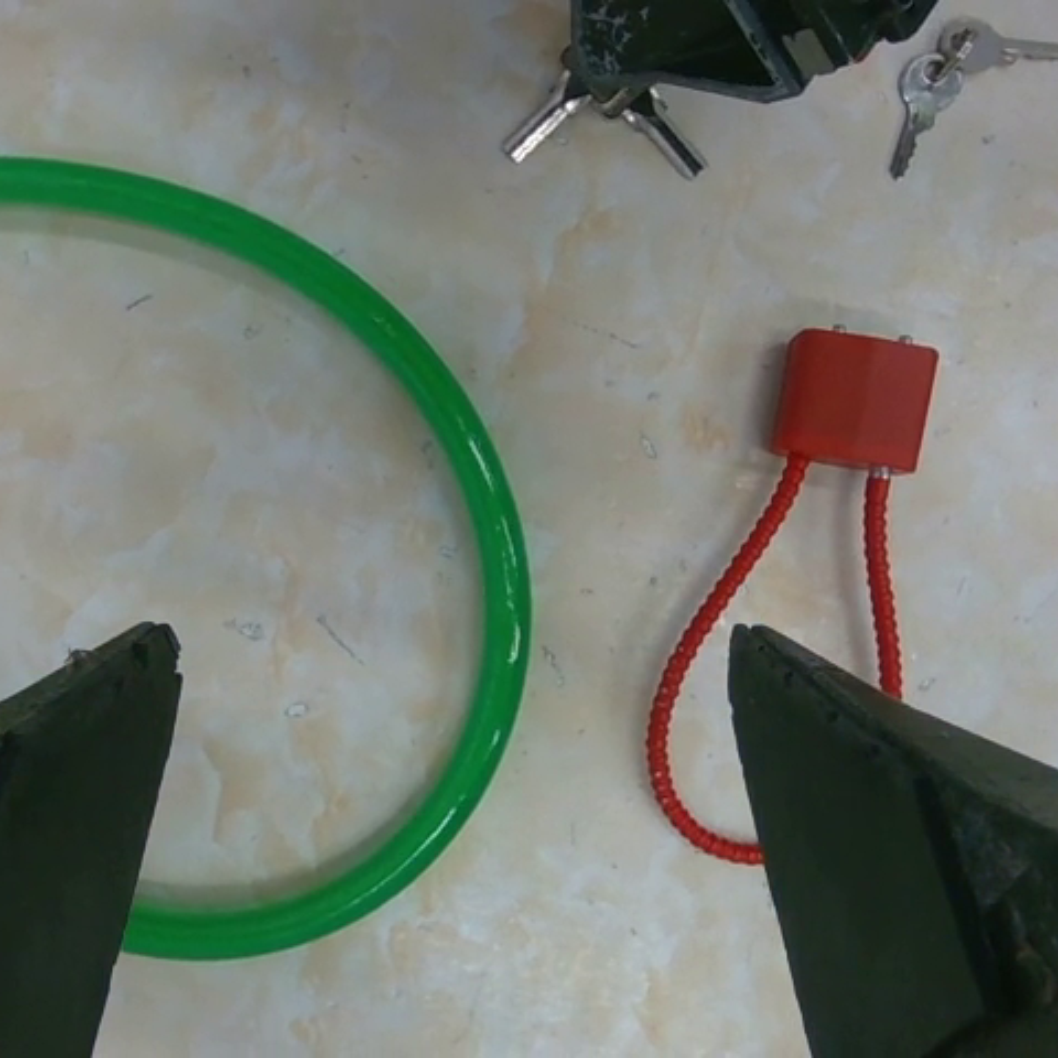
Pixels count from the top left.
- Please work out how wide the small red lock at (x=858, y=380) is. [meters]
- About 0.034 m
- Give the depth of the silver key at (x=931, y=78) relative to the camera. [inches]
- About 9.6 in
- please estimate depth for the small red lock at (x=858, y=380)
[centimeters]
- About 22.8 cm
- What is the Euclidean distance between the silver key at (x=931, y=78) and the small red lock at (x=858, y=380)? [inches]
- About 3.4 in
